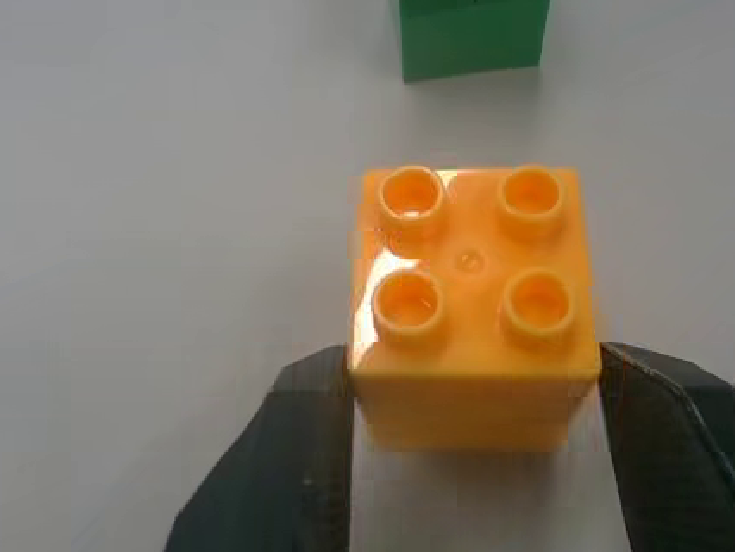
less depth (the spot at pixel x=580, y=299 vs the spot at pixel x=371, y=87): the spot at pixel x=580, y=299
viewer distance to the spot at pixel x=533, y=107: 14.6 cm
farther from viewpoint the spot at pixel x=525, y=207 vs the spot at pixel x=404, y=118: the spot at pixel x=404, y=118
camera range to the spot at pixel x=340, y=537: 7.8 cm
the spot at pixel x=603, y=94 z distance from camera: 14.5 cm
